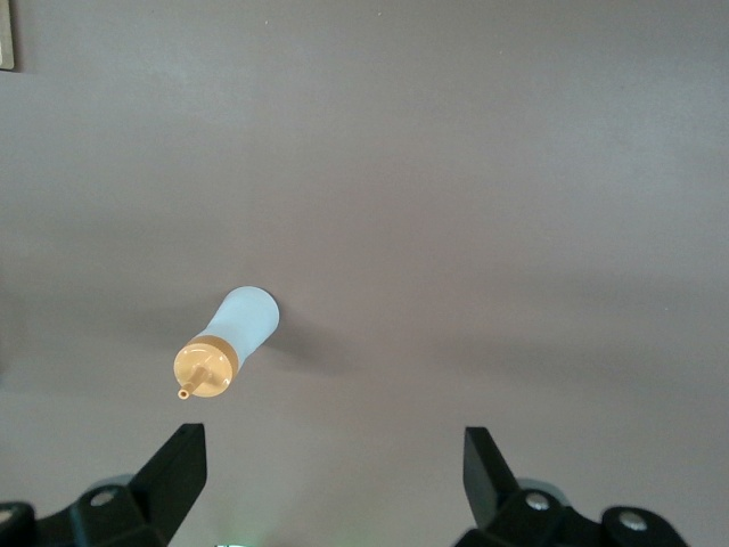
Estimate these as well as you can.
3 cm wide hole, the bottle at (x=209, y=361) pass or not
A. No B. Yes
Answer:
A.
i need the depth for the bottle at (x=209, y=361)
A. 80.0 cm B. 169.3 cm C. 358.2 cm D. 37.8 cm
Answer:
D.
